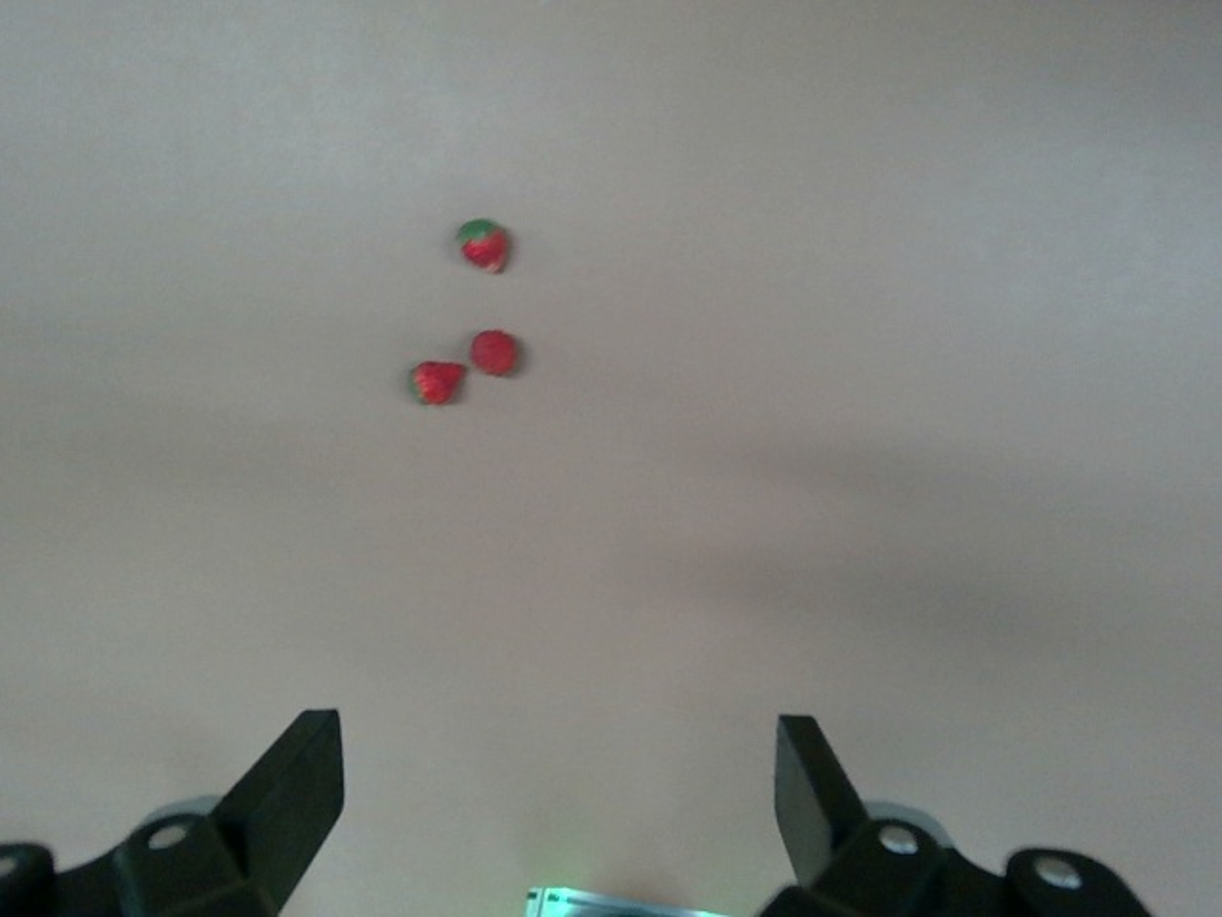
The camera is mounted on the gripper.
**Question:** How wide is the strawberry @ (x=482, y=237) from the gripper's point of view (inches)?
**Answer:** approx. 1.4 inches

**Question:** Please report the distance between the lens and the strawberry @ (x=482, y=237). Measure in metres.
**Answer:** approx. 0.486 metres

